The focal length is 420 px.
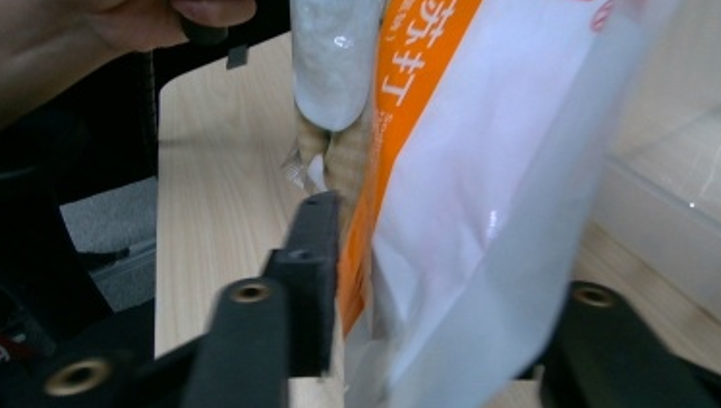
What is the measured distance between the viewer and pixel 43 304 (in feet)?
1.354

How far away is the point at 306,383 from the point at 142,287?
1.194 metres

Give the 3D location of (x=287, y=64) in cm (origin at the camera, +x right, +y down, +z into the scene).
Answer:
(-7.1, -13.3, 39.8)

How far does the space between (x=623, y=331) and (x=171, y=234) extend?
10.16 inches

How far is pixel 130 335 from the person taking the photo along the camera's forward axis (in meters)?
0.306

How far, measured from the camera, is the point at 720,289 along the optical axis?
0.472 feet

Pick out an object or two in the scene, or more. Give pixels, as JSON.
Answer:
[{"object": "clear plastic container", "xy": [700, 204]}, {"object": "orange-and-white snack bag", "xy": [468, 155]}]

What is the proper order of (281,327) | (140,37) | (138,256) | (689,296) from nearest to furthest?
1. (281,327)
2. (689,296)
3. (140,37)
4. (138,256)

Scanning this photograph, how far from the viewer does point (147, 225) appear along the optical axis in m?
1.350

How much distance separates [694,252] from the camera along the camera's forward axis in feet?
0.472

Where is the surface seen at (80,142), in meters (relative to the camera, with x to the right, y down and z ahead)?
(-0.230, -0.051, 0.339)

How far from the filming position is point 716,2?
0.194 meters

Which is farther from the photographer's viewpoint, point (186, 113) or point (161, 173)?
point (186, 113)

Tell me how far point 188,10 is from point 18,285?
352mm

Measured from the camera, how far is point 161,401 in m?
0.063

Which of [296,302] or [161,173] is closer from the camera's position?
[296,302]

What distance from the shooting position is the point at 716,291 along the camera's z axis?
146mm

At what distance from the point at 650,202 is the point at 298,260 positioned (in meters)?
0.132
